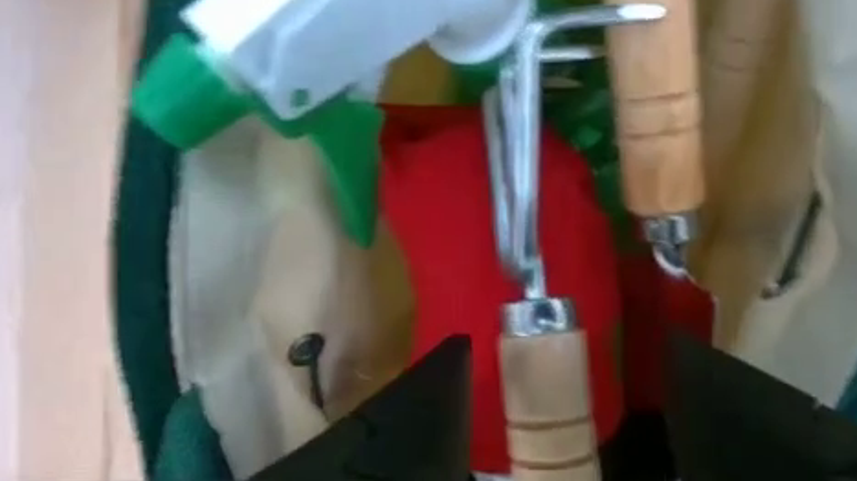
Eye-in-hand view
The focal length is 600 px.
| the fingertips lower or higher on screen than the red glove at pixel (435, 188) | lower |
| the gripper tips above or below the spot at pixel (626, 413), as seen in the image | above |
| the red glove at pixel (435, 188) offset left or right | 1 inch to the left |
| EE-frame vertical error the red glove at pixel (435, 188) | 1 inch up |
